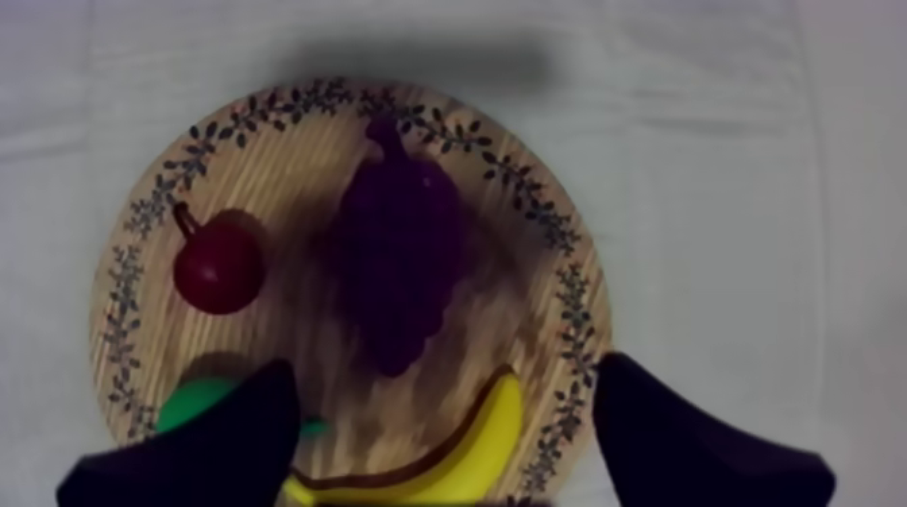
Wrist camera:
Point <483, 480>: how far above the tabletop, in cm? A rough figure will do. 3 cm.
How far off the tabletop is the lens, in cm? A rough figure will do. 29 cm.
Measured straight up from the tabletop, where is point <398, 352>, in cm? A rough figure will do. 3 cm.
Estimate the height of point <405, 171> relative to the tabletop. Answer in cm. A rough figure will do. 4 cm.
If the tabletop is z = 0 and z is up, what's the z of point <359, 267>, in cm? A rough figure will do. 4 cm.
